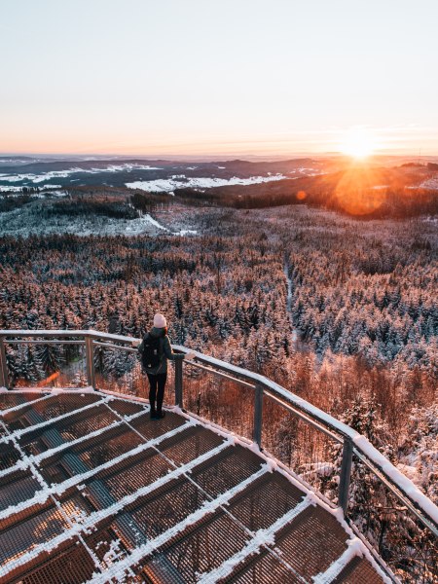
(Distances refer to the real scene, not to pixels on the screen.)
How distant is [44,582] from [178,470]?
7.07ft

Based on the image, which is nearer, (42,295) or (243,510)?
(243,510)

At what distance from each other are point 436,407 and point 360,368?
30377 millimetres

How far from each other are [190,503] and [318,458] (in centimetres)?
1569

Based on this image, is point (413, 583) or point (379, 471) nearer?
point (379, 471)

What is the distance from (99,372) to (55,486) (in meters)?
39.6

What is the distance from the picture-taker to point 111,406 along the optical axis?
7559 mm

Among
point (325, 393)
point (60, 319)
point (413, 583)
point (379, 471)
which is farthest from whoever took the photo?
point (60, 319)

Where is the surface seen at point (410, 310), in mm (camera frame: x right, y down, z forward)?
(31702, 3146, 64062)

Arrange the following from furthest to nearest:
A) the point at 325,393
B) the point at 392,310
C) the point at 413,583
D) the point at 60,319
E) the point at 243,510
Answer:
the point at 392,310 → the point at 60,319 → the point at 325,393 → the point at 413,583 → the point at 243,510

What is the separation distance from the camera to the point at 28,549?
14.5 feet

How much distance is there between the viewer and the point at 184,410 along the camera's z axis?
7.45 m

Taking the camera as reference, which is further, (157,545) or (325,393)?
(325,393)

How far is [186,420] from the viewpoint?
7156mm

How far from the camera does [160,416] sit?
7156mm

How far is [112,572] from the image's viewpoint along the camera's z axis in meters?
4.18

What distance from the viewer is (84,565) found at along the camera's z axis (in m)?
4.27

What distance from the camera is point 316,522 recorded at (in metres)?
4.91

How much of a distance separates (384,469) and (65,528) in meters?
3.81

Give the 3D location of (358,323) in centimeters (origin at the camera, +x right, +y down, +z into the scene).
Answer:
(2063, 467, 5709)

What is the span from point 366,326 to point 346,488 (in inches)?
2187

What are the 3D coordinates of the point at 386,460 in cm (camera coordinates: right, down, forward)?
(174, 175, 400)

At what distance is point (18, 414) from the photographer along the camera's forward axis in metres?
7.16
